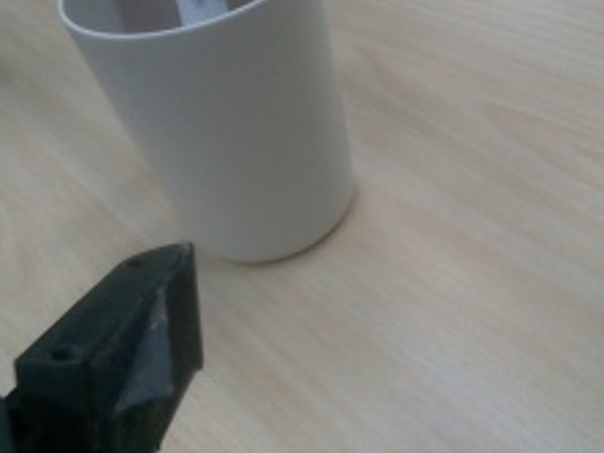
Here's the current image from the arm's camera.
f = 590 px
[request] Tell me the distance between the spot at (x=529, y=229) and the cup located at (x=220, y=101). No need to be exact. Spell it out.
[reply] twelve centimetres
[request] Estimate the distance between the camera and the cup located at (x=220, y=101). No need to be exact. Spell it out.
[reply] seventeen centimetres
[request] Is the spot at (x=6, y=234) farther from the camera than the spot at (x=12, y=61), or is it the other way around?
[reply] the spot at (x=12, y=61)
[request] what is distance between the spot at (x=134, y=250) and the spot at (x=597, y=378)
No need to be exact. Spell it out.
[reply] eighteen centimetres
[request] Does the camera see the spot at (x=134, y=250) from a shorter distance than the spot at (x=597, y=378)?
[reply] no
